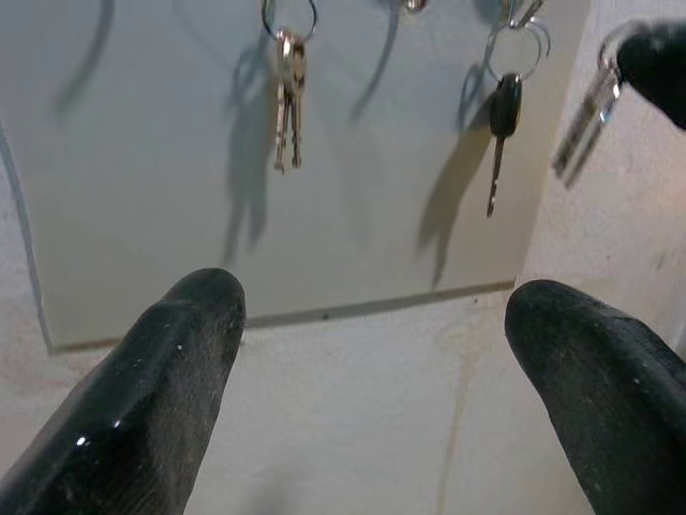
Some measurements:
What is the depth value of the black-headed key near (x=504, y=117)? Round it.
24 centimeters
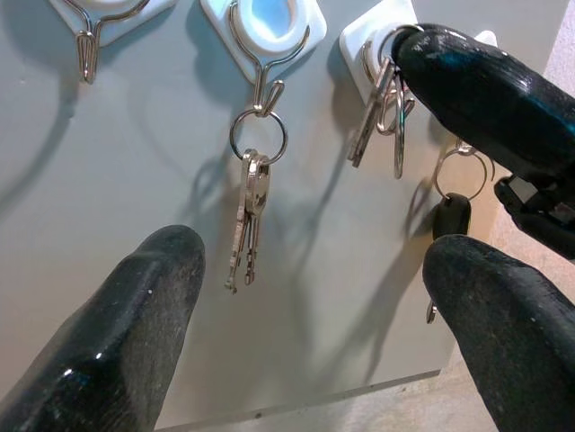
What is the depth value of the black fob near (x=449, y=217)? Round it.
21 centimeters
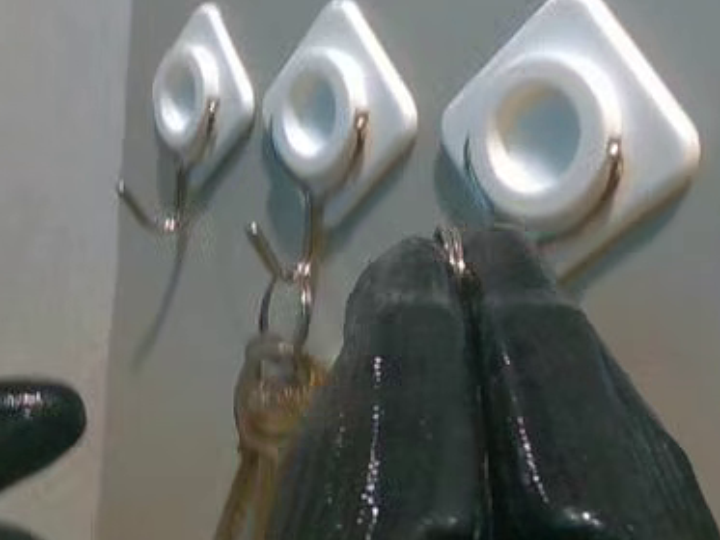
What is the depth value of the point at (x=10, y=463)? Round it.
18 centimeters
